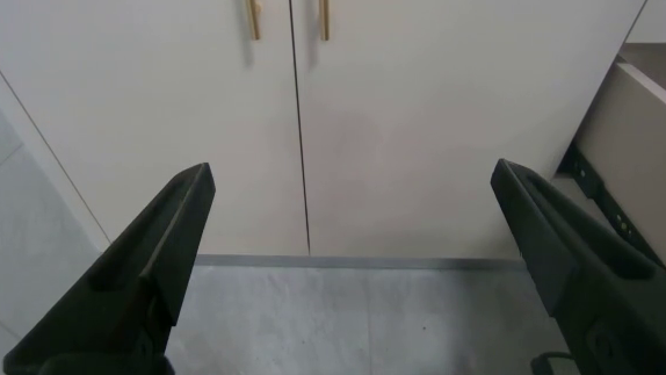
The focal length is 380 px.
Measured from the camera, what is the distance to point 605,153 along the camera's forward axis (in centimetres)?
50.5

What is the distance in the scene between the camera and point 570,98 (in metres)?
0.51

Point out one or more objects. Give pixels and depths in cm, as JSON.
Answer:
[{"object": "cabinet doors", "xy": [304, 93], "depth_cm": 50.8}]

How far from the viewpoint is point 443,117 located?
1.749 feet

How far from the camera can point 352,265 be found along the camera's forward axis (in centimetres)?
85.2

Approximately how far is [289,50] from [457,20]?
20.3 cm

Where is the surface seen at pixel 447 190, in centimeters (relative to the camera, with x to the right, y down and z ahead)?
(19.0, 0.5, 63.0)

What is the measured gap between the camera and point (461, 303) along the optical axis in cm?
79.9

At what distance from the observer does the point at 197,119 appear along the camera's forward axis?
53.8 centimetres

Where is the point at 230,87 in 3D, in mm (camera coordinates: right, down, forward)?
(-138, -134, 503)

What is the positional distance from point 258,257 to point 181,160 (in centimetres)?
32.9

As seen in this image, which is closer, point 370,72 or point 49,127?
point 370,72

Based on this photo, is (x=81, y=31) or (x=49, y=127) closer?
(x=81, y=31)

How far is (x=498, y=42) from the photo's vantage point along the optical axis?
1.507 ft

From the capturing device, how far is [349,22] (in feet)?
1.46

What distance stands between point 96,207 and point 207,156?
26.1 centimetres

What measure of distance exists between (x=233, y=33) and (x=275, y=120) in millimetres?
130

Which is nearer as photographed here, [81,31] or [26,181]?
[81,31]
